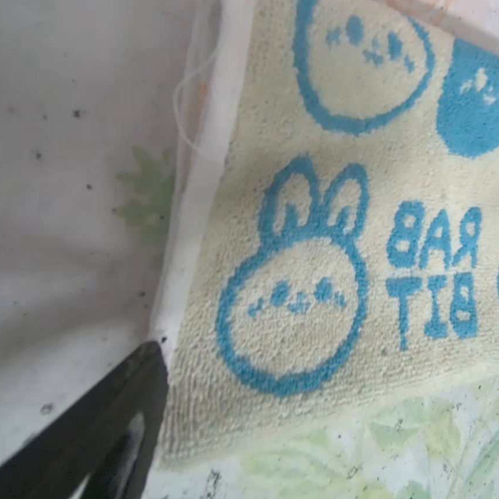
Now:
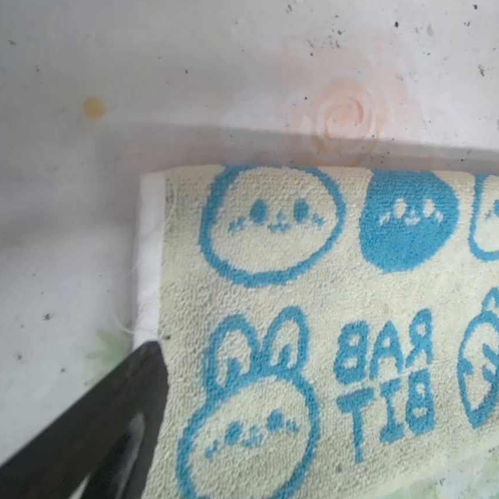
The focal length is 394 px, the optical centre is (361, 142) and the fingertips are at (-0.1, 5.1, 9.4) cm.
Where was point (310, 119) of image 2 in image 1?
out of view
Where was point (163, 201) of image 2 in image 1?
out of view
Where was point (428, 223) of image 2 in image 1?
out of view
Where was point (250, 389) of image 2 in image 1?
[304, 245]
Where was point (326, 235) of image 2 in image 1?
[412, 88]
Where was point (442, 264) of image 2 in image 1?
out of view
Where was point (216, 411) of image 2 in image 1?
[268, 262]
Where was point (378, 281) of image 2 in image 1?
[442, 161]
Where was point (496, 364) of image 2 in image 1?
out of view
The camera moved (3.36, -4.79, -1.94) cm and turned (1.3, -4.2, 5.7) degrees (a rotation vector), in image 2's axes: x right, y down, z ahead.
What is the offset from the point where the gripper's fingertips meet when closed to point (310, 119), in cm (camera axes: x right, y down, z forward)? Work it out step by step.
In image 1: out of view, so can't triangulate
Depth ≈ 16.0 cm
Right of the camera = (x - centre x) · depth / focal length = (310 - 361) · 16.0 / 394 = -2.1 cm
Down from the camera = (y - centre y) · depth / focal length = (119 - 142) · 16.0 / 394 = -0.9 cm
From the fingertips = (right, down, depth) - fingertips = (-2.1, -0.9, 16.0) - (-0.1, 5.1, 9.4) = (-2.0, -6.0, 6.6) cm
Would the fingertips close on that exact spot? no
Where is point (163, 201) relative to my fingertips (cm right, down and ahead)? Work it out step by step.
In image 1: out of view, so can't triangulate
Depth ≈ 11.9 cm
Right of the camera = (x - centre x) · depth / focal length = (163 - 361) · 11.9 / 394 = -6.0 cm
Down from the camera = (y - centre y) · depth / focal length = (201 - 142) · 11.9 / 394 = 1.8 cm
From the fingertips = (right, down, depth) - fingertips = (-6.0, 1.8, 11.9) - (-0.1, 5.1, 9.4) = (-5.9, -3.3, 2.5) cm
Would the fingertips close on that exact spot? no
